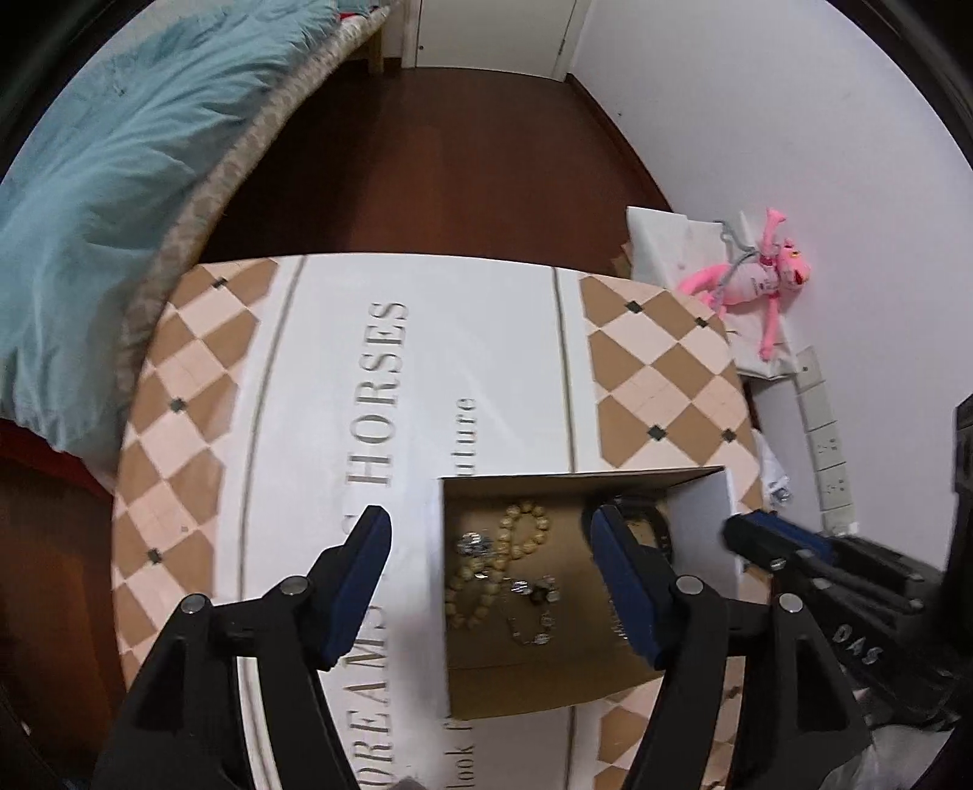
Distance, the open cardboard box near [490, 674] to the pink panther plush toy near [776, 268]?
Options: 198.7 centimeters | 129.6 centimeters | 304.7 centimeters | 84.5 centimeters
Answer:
84.5 centimeters
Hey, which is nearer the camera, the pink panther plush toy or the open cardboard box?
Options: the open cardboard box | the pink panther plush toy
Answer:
the open cardboard box
